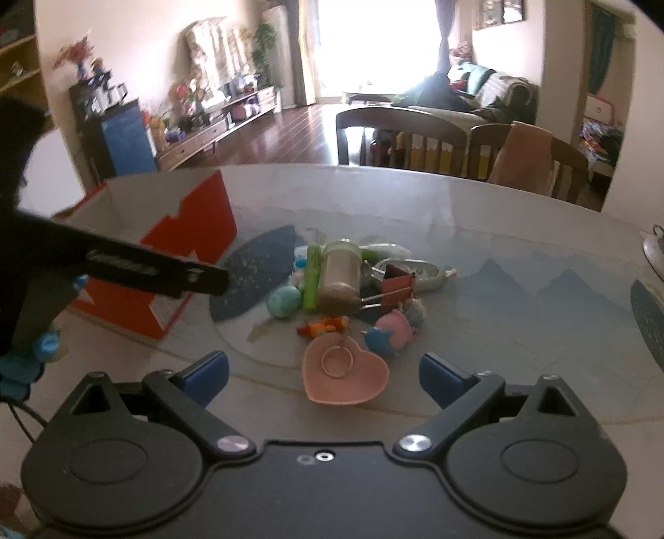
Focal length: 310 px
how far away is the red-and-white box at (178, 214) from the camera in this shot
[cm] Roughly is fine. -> 32 cm.
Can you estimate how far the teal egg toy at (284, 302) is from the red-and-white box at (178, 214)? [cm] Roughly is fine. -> 16 cm.
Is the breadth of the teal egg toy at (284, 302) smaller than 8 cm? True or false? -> True.
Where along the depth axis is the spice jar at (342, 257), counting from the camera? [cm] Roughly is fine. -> 33 cm.
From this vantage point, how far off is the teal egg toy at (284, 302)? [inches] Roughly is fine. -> 12 in.
